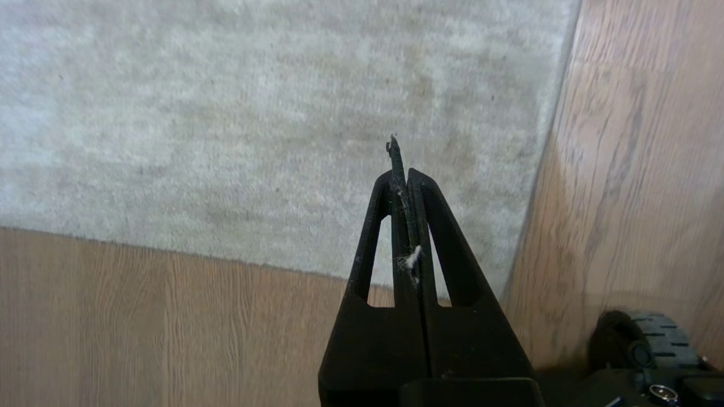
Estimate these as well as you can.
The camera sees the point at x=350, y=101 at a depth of 52.7 cm.
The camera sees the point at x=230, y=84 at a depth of 53.0 cm.
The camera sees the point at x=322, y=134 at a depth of 53.7 cm.
